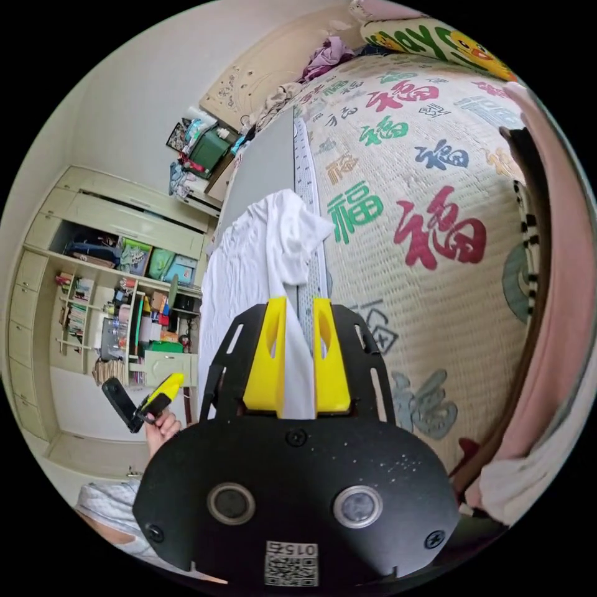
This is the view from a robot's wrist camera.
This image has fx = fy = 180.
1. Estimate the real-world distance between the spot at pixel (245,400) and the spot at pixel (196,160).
~241.8 centimeters.
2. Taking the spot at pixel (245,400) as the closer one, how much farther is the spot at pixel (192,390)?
~227.5 centimeters.
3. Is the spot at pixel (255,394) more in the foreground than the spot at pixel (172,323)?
Yes.
